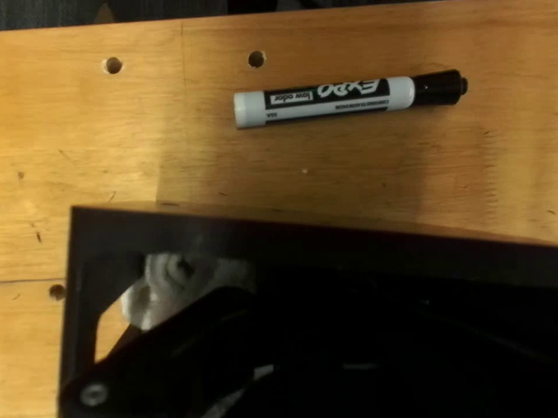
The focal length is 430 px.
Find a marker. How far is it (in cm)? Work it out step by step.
Pixel: (324, 101)
Endpoints: (234, 111), (467, 86)
Apparent span = sqrt((467 - 234)^2 + (111 - 86)^2) = 234 px
Actual span ≈ 11.8 cm
Depth = focal length * actual span / apparent span = 430 * 11.8 / 234 = 21.7 cm
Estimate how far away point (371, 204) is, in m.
0.233
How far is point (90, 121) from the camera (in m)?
0.239
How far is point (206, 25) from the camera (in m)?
0.235
